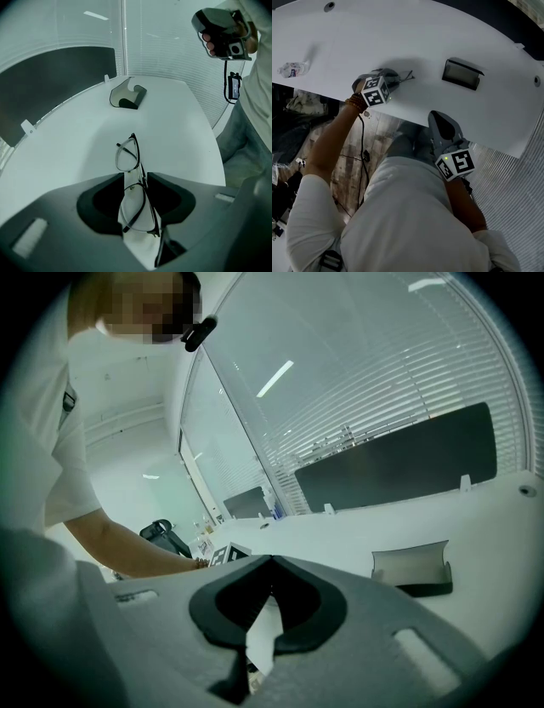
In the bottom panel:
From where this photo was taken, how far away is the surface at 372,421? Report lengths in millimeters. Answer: approximately 331 millimeters
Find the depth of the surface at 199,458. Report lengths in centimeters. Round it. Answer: approximately 139 centimeters
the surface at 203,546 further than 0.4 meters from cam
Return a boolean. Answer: true
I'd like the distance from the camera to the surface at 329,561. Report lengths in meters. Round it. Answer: approximately 0.33 meters
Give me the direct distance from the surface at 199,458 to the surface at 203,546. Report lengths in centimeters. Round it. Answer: approximately 116 centimeters
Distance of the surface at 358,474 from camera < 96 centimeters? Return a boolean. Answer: true
